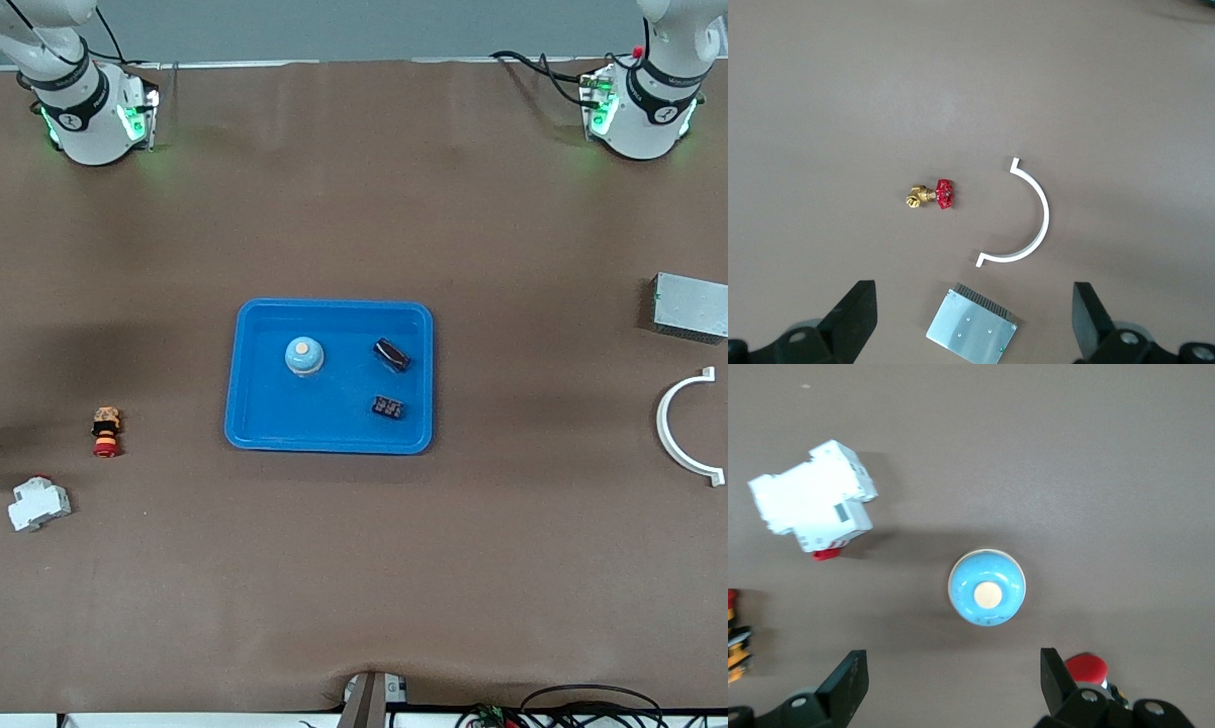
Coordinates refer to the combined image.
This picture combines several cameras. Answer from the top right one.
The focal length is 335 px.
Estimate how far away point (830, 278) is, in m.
0.628
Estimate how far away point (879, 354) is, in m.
0.626
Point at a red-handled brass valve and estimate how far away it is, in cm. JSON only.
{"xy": [934, 195], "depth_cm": 57.4}
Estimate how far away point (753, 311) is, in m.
0.647
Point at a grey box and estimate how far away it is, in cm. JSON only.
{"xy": [972, 329], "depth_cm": 56.5}
